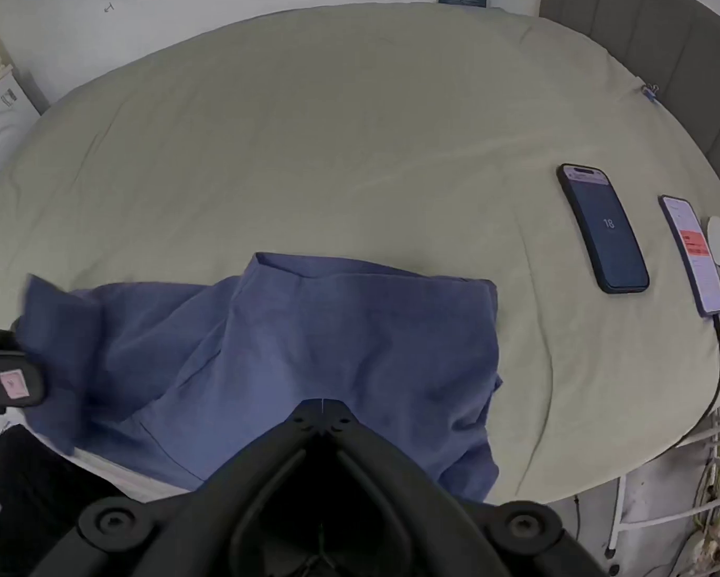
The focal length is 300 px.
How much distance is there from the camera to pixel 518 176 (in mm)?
265

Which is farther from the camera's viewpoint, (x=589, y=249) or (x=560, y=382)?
(x=589, y=249)

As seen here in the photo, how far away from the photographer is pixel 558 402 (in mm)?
180

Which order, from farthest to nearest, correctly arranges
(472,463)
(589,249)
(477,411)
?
1. (589,249)
2. (477,411)
3. (472,463)

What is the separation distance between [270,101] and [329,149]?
5.84 inches

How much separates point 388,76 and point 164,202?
0.343m

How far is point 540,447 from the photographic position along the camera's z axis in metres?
0.169

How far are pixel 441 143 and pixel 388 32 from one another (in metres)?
0.387

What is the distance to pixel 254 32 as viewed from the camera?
552 mm

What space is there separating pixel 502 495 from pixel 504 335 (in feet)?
0.375

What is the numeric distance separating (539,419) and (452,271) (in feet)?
0.425

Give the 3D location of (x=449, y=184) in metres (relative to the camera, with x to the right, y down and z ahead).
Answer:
(0.085, -0.095, 0.261)

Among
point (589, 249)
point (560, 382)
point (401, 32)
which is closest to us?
point (560, 382)

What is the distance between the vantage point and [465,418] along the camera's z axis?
151 mm

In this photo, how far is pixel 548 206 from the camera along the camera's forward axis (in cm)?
25.0

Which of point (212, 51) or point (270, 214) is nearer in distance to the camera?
point (270, 214)

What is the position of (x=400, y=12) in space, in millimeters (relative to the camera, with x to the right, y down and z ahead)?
(133, -717, 556)

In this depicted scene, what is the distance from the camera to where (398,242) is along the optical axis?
23.8 cm

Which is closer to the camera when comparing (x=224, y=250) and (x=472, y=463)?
(x=472, y=463)

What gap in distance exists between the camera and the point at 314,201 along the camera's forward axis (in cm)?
25.9

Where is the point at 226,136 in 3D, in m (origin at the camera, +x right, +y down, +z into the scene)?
(-0.162, -0.187, 0.310)

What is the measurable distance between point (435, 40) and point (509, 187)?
0.399 meters

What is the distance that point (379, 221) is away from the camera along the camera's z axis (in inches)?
9.72
